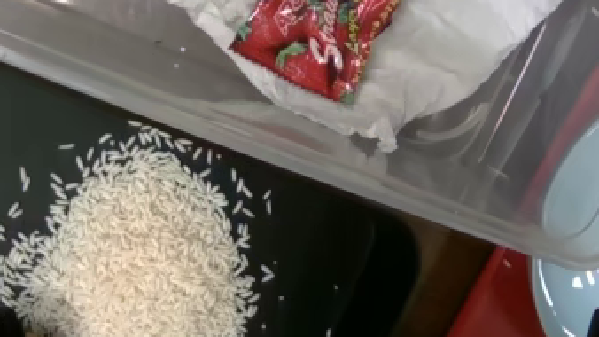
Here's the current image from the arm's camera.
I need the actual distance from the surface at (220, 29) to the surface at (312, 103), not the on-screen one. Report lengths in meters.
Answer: roughly 0.049 m
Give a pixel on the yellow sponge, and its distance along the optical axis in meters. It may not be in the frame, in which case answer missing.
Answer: missing
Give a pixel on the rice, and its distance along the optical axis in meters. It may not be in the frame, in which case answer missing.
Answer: (140, 282), 0.282 m
